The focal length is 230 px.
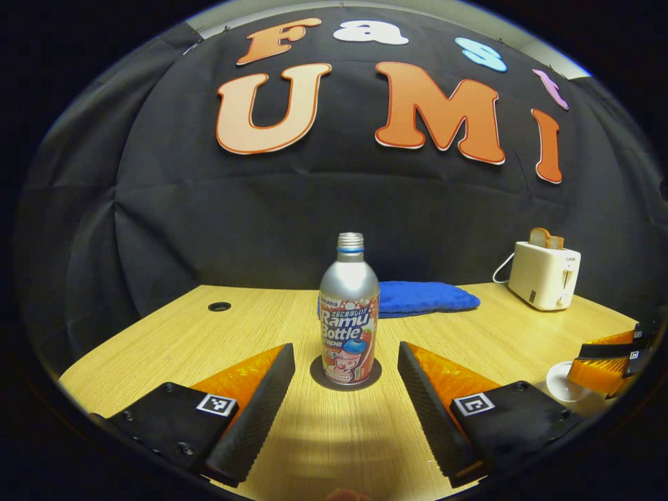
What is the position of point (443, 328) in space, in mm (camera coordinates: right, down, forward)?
(187, 153, 328)

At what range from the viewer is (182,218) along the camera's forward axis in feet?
1.472

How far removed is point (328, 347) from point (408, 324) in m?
0.203

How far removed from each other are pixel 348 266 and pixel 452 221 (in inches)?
16.92

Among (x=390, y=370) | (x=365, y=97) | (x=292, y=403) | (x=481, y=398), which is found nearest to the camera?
(x=481, y=398)

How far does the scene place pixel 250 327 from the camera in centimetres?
34.4

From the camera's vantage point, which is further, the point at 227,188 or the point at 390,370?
the point at 227,188

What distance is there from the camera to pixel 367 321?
19.6 cm

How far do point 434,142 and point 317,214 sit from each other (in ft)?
1.106

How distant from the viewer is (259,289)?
529mm

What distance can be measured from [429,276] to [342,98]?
1.792ft

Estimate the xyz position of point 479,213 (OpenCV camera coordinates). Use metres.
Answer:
(0.387, -0.116, 0.498)

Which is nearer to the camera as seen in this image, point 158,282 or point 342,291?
point 342,291

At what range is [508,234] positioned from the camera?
50.0cm

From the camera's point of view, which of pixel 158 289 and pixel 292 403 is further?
pixel 158 289

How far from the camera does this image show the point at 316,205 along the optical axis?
468mm

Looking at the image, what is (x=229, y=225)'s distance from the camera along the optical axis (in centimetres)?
46.8

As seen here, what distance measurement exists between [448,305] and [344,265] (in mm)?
315

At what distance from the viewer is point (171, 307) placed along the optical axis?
1.230 feet

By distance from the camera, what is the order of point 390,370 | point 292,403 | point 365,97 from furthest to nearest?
point 365,97 → point 390,370 → point 292,403

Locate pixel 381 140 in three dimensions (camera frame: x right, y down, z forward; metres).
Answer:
(0.101, -0.273, 0.422)

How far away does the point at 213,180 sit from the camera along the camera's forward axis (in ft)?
1.411

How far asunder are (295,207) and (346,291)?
0.329m
